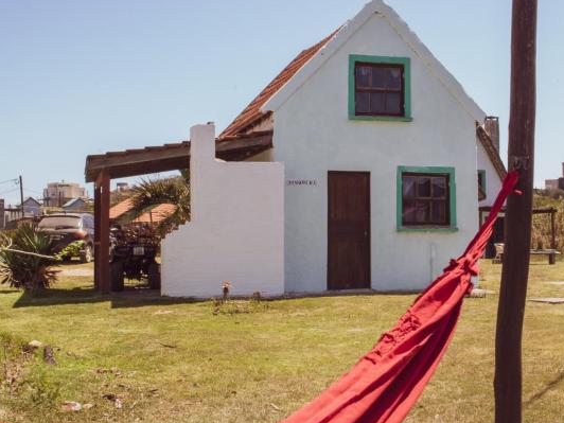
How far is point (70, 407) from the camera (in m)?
5.764
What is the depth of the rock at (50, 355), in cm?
746.5
